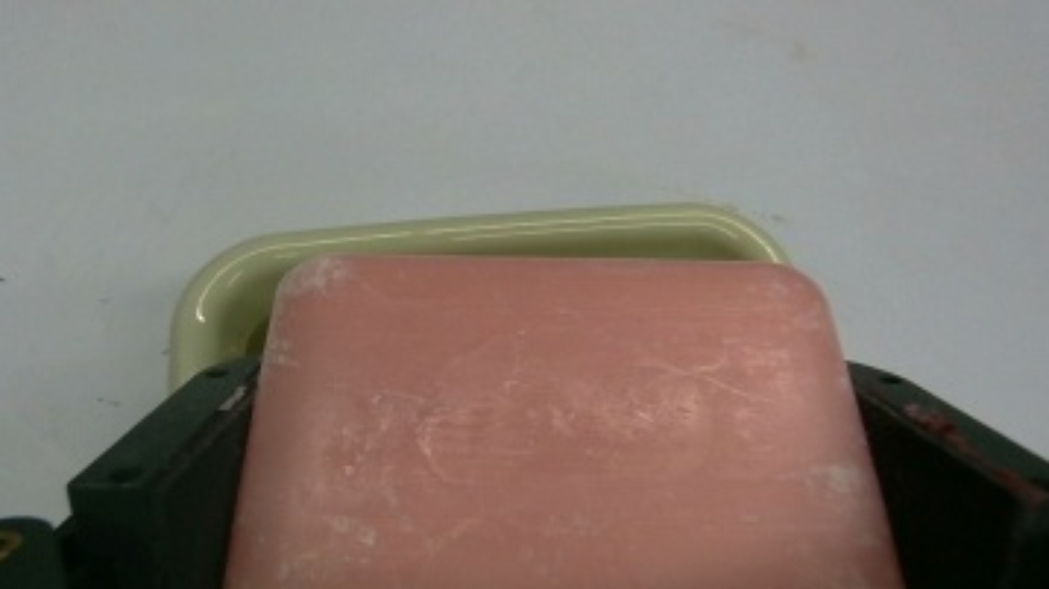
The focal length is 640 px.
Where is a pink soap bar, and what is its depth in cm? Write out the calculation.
Location: (561, 484)
Edge pixels: (246, 462), (870, 472)
Apparent size = √((870 - 246)² + (472 - 462)²) = 624 px
Physical size ≈ 7.3 cm
Distance from the camera = focal length × physical size / apparent size = 640 × 7.3 / 624 = 7.5 cm
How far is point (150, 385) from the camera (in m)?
0.14
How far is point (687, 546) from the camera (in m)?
0.07
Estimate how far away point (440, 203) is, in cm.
16.6
